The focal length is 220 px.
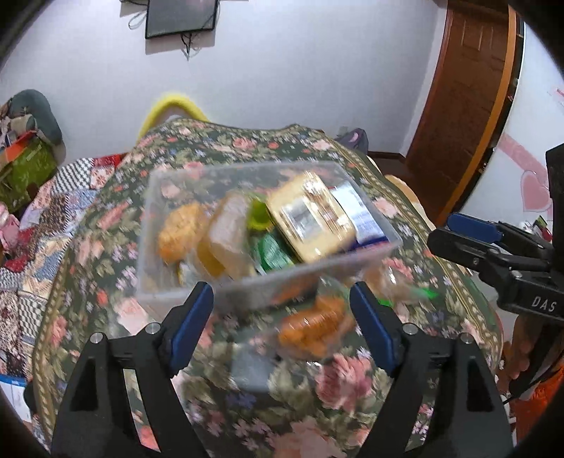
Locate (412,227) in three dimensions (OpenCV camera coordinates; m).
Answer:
(0.229, -0.001, 0.333)

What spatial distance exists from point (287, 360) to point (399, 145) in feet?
7.785

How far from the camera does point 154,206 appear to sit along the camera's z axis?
19.7 centimetres

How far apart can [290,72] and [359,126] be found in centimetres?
78.3

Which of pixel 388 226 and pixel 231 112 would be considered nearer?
pixel 388 226

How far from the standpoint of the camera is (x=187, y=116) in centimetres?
112.3

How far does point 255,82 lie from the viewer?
113.0cm

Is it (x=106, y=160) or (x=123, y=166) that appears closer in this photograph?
(x=123, y=166)

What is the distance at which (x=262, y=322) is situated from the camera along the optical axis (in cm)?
19.4

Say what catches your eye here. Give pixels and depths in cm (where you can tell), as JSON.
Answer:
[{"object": "yellow packet", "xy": [310, 218], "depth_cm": 18.2}, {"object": "floral bedspread", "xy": [247, 148], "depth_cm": 52.0}, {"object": "wooden door", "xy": [469, 88]}, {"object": "blue-white packet", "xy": [360, 215], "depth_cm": 22.1}, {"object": "clear plastic box", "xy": [152, 247]}, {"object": "patchwork quilt", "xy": [46, 218]}]

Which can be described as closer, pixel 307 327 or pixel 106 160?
pixel 307 327

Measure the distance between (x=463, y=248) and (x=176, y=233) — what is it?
233 mm

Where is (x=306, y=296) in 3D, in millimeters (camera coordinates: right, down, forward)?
(26, 73, 222)

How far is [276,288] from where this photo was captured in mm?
173

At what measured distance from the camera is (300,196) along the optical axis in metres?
0.188

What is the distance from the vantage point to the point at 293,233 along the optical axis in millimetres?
181

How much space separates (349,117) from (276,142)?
4.284 feet

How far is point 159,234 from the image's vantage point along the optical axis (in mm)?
198
